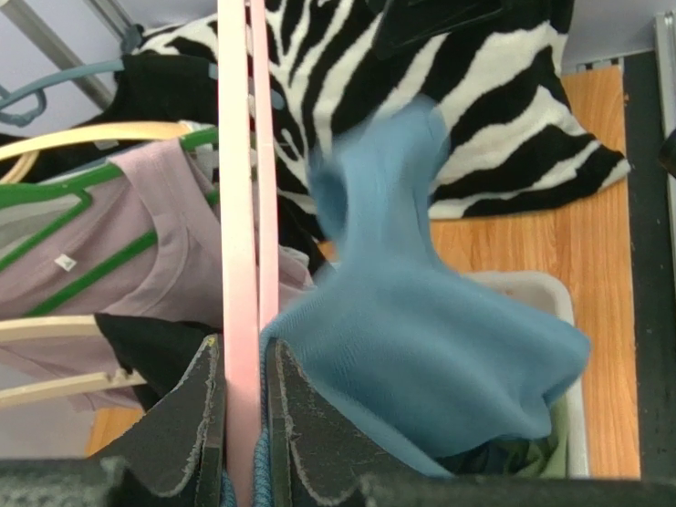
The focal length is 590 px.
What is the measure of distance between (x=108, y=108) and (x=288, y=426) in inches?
16.87

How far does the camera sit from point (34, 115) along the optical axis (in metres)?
0.454

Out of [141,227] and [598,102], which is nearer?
[141,227]

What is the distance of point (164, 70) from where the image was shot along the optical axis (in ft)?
1.377

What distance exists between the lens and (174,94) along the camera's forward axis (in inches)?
16.92

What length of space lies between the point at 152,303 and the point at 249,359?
42.7 centimetres

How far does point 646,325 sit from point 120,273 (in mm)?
527

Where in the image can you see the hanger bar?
[238,195]

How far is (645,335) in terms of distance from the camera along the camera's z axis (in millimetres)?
645

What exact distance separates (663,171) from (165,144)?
597 mm

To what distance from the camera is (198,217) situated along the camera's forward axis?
0.454 meters

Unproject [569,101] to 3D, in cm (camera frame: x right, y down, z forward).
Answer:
(29.5, -19.6, 82.7)

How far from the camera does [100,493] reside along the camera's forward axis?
1.36 inches

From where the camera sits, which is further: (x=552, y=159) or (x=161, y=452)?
(x=552, y=159)

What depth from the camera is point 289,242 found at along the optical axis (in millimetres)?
587

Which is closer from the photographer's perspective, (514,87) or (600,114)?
(514,87)

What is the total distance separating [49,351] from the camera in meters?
0.513

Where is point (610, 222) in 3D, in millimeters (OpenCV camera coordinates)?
(302, -33, 716)
